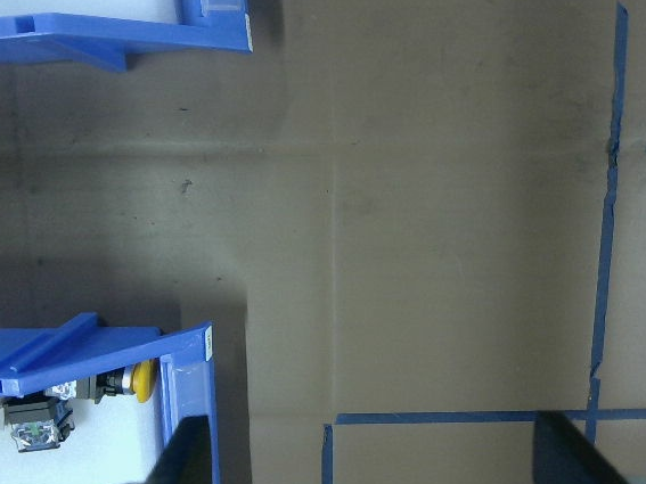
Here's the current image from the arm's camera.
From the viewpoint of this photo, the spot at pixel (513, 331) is 0.456 metres away.
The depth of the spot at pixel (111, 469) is 0.468 metres.
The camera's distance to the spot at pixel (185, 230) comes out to 0.442 metres.
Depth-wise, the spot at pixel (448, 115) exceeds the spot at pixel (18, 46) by 0.103 metres.
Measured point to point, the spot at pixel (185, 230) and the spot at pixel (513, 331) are 0.294 metres apart.
